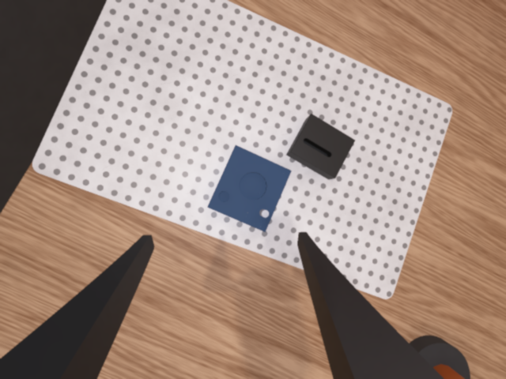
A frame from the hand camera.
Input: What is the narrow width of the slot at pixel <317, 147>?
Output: 0.7 cm
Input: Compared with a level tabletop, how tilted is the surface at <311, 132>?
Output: 0 deg
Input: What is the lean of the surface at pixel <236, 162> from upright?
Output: 90 deg
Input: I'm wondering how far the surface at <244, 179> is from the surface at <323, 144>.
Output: 10.8 cm
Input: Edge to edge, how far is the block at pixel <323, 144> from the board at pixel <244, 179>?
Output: 1.6 cm
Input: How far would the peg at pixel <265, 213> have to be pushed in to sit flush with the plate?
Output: 1.8 cm
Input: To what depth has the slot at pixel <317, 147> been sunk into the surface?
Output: 1.2 cm
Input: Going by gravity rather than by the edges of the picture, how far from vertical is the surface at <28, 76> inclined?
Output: 0 deg
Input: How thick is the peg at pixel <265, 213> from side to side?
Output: 0.9 cm
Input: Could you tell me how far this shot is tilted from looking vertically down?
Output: 7 deg
